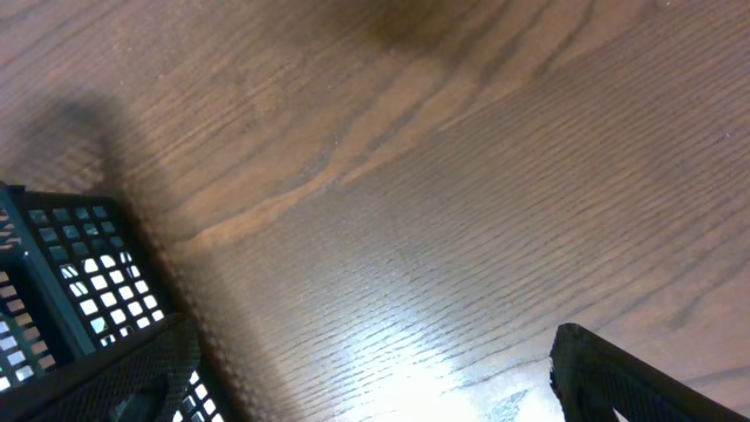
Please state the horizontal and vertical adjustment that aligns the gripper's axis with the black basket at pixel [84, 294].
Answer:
The sideways and vertical offset from the gripper's axis to the black basket at pixel [84, 294] is 168 millimetres to the left and 66 millimetres down.
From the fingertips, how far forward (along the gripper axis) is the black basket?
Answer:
Approximately 107 millimetres.
